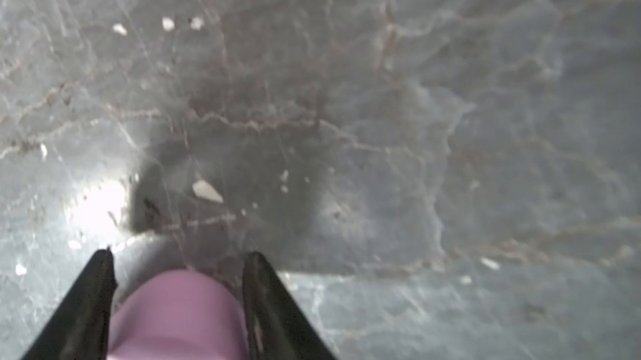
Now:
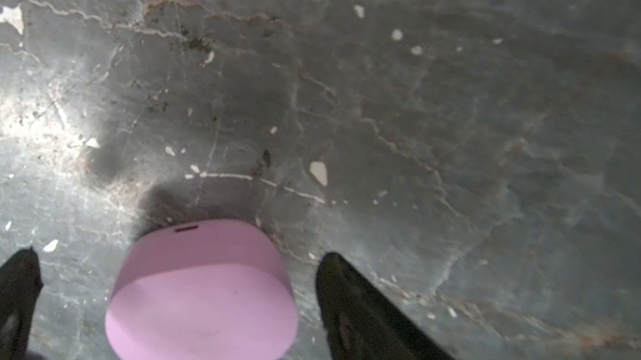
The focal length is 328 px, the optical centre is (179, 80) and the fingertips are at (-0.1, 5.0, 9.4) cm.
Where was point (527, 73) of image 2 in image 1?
out of view
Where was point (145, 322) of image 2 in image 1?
out of view
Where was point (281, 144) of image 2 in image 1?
[152, 186]
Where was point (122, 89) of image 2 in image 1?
[7, 215]
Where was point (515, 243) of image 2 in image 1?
[497, 141]
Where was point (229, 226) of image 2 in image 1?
[157, 284]
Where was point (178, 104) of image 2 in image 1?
[51, 202]
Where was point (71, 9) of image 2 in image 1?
out of view
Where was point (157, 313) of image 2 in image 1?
out of view
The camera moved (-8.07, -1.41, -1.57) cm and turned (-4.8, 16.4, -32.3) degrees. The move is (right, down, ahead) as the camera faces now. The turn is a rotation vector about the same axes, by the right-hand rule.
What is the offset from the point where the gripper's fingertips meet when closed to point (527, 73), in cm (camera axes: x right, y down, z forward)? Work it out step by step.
In image 1: out of view, so can't triangulate
Depth by eye ≈ 9.8 cm
Right of the camera = (x - centre x) · depth / focal length = (527 - 179) · 9.8 / 328 = 10.4 cm
Down from the camera = (y - centre y) · depth / focal length = (73 - 80) · 9.8 / 328 = -0.2 cm
Offset = (right, down, depth) - fingertips = (10.4, -0.2, 9.8) - (-0.1, 5.0, 9.4) = (10.5, -5.2, 0.4) cm
Would closing now pinch that exact spot? no
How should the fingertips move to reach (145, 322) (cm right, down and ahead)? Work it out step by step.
In image 1: out of view, so can't triangulate
Depth by eye ≈ 9.7 cm
Right of the camera ≈ -1.0 cm
Down from the camera ≈ 6.7 cm
Offset = (right, down, depth) - fingertips = (-1.0, 6.7, 9.7) - (-0.1, 5.0, 9.4) = (-0.9, 1.7, 0.3) cm
Would closing now pinch that exact spot? maybe
